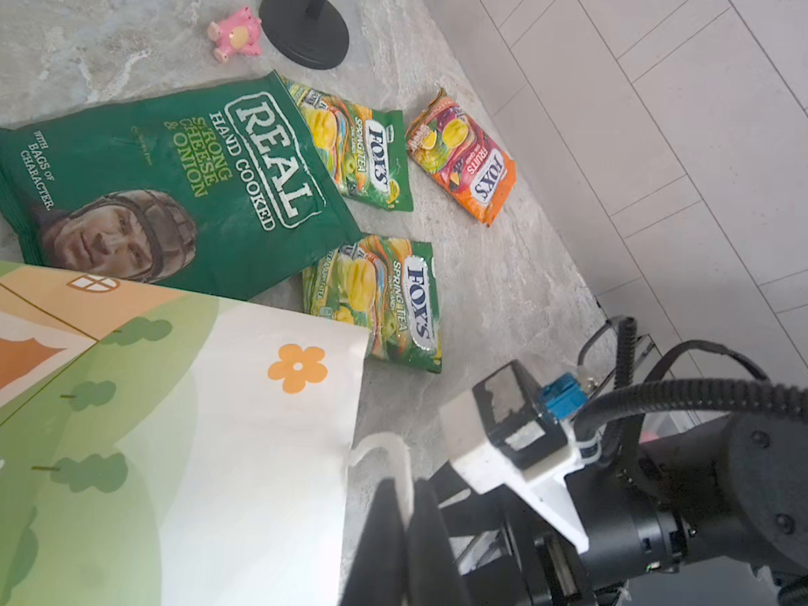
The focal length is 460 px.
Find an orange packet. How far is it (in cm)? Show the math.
Pixel: (456, 152)
Edges: (419, 116), (506, 197)
Span in pixels = √((506 − 419)² + (197 − 116)²) = 119 px
True span ≈ 15.5 cm
Depth = focal length × true span ÷ span in pixels = 460 × 15.5 ÷ 119 = 59.9 cm
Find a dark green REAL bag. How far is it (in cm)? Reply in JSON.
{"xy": [178, 189], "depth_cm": 40.8}
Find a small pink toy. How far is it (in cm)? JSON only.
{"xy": [238, 33], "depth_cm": 49.3}
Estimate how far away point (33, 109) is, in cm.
38.5
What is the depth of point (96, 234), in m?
0.357
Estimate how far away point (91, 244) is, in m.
0.353
